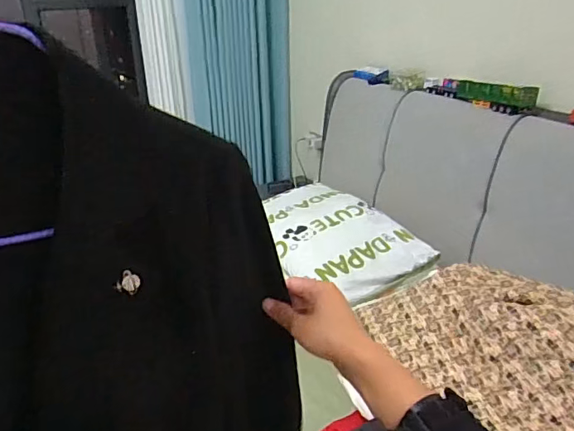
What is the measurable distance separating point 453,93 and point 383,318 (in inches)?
38.31

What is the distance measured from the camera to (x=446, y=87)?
5.585 ft

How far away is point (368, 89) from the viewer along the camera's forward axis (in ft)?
6.351

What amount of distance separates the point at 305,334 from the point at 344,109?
1.685 metres

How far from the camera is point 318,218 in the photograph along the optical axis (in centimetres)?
158.4

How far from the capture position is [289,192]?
1833mm

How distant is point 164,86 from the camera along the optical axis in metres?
2.526

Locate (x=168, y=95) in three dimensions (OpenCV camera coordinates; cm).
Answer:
(-58.2, -58.8, 252.4)

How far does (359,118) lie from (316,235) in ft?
2.156

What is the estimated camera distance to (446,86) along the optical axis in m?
1.707

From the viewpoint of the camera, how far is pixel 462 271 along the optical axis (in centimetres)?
100.3

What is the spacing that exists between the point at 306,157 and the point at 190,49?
0.750 metres

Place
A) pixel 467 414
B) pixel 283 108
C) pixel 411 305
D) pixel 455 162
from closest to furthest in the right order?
pixel 467 414 < pixel 411 305 < pixel 455 162 < pixel 283 108

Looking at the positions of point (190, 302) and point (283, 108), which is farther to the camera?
point (283, 108)

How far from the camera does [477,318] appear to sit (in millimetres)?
820

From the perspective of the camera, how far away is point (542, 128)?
1487 mm

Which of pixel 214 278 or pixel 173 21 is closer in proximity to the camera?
pixel 214 278

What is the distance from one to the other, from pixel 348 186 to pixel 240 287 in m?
1.603

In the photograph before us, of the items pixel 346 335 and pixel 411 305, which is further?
pixel 411 305

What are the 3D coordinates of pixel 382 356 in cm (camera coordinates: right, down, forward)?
(7.7, 11.5, 41.7)

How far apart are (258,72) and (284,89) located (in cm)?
16.3

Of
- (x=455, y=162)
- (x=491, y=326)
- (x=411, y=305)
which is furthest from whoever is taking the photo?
(x=455, y=162)

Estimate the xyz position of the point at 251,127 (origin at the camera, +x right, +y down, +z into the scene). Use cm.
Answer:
(-18.0, -44.6, 259.9)
